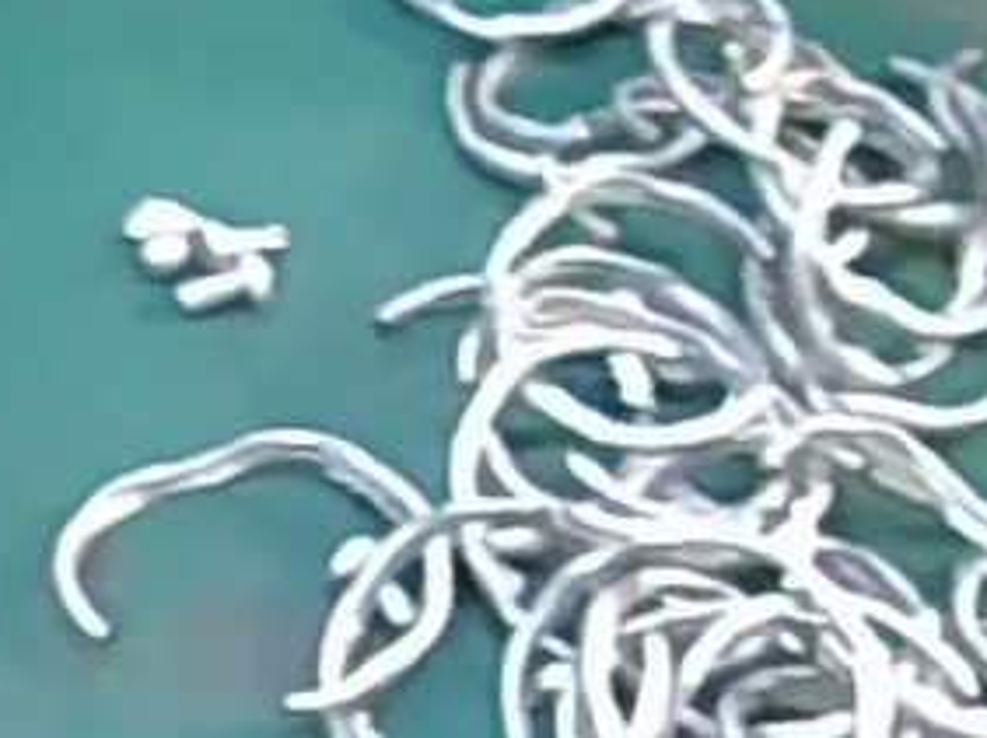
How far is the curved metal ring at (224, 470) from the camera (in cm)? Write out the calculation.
Endpoints: (51, 582), (450, 544)
Real span ≈ 7.1 cm
Span in pixels = √((450 − 51)² + (582 − 544)²) = 401 px
Focal length ≈ 2280 px
Depth = focal length × real span ÷ span in pixels = 2280 × 7.1 ÷ 401 = 40.4 cm
